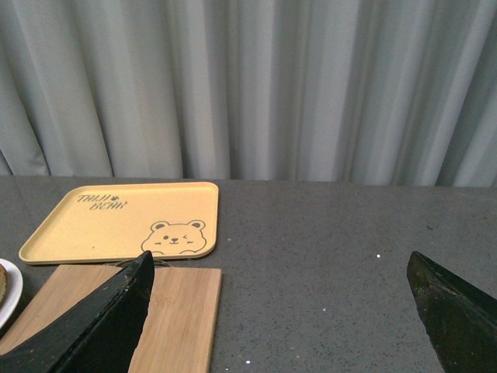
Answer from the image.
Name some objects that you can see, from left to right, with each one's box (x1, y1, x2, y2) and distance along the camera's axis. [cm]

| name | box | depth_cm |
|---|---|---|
| wooden cutting board | [0, 265, 221, 373] | 34.2 |
| white plate | [0, 259, 23, 329] | 38.2 |
| gray curtain | [0, 0, 497, 186] | 64.6 |
| brown bread | [0, 264, 7, 304] | 41.4 |
| yellow bear tray | [19, 182, 218, 264] | 56.2 |

